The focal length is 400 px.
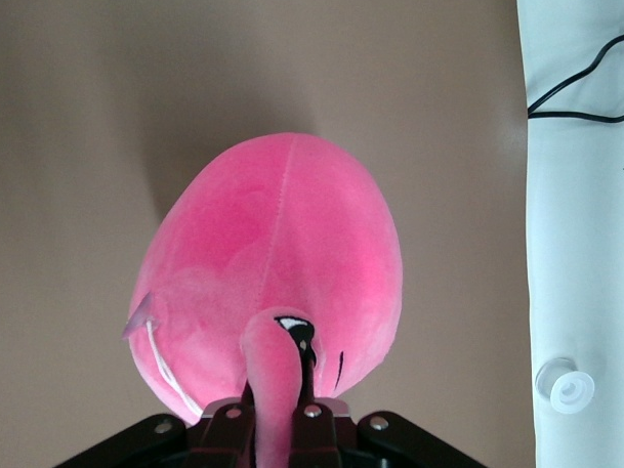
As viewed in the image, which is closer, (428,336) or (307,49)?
(307,49)

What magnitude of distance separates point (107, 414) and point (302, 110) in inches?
14.98

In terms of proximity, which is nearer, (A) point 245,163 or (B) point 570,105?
(A) point 245,163

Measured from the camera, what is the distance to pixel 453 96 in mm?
414

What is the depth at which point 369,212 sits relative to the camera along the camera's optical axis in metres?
0.220

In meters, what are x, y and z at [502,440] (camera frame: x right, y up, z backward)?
(0.242, -0.263, -0.499)

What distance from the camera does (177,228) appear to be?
0.678 ft

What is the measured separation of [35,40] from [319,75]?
25.8 cm

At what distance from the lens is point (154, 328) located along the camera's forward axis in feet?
0.618

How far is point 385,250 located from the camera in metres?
0.217

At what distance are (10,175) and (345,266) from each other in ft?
1.141

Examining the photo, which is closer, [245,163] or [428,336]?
[245,163]

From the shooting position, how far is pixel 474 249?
1.471 ft

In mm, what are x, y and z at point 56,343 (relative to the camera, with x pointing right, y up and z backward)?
(-260, -112, -398)

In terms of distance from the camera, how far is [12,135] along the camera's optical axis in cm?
36.0

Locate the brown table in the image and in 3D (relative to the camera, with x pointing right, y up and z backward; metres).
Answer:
(82, 112), at (-0.214, 0.114, -0.366)

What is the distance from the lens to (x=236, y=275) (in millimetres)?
185

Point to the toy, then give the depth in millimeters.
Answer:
(286, 246), 194 millimeters

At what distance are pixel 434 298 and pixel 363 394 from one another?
0.139 m
